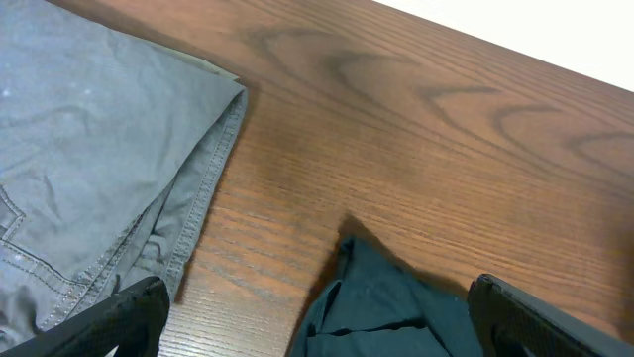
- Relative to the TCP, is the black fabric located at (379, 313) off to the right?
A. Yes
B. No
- A
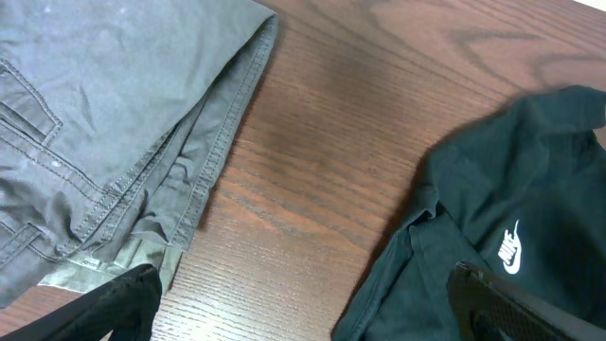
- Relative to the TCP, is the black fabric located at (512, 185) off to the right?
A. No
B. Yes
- B
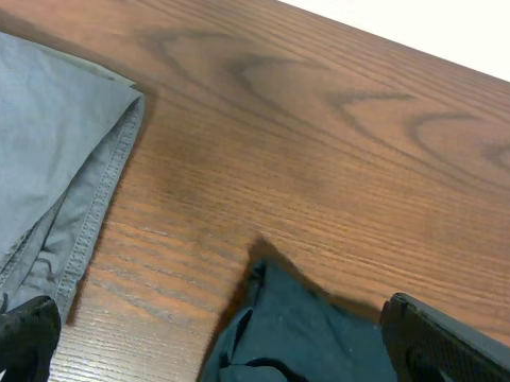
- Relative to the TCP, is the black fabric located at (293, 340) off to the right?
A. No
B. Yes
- B
